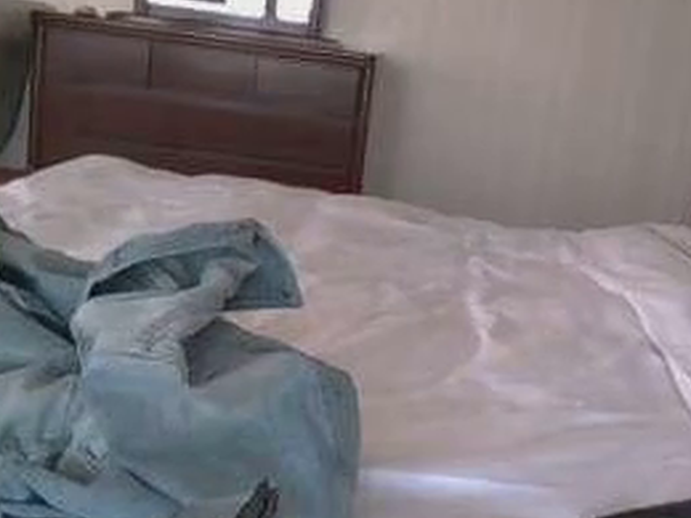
ok so the spot at (644, 490) and the spot at (668, 264), which one is further away from the camera in this shot
Reply in plain English.
The spot at (668, 264).
How far off is the spot at (599, 17) from whoever took this picture? Reply in plain English.
13.5 feet or so.
Looking at this photo, would you say the spot at (94, 336) is nearer to the camera than the spot at (551, 187)? (yes/no)
yes
Looking at this photo, what's the depth of the spot at (174, 397)? Reply in plain English.
About 2.3 feet from the camera.
I want to know how far the spot at (559, 211) is from the camera. Reply in plain English.
About 14.1 feet from the camera.
Tell me how far it is between the spot at (668, 264) and the spot at (644, 490). Reply in plain English.
Straight line: 2.7 feet.
